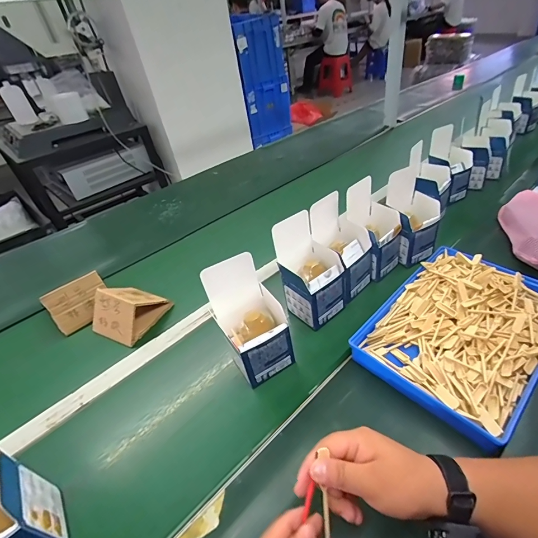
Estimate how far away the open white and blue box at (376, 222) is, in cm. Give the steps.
Edge pixels: (359, 180), (394, 268)
Physical span ~ 18.7 cm
Span in pixels = sqrt((394 - 359)**2 + (268 - 180)**2) = 95 px
Focal length ~ 330 px
Depth = focal length * physical span / span in pixels = 330 * 18.7 / 95 = 65.0 cm
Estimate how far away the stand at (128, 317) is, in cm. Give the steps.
Edge pixels: (94, 305), (173, 305)
Physical span ~ 15.0 cm
Span in pixels = 173 - 94 = 79 px
Depth = focal length * physical span / span in pixels = 330 * 15.0 / 79 = 62.7 cm
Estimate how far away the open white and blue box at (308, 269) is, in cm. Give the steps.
Edge pixels: (296, 213), (322, 326)
Physical span ~ 20.3 cm
Span in pixels = sqrt((322 - 296)**2 + (326 - 213)**2) = 116 px
Depth = focal length * physical span / span in pixels = 330 * 20.3 / 116 = 57.8 cm
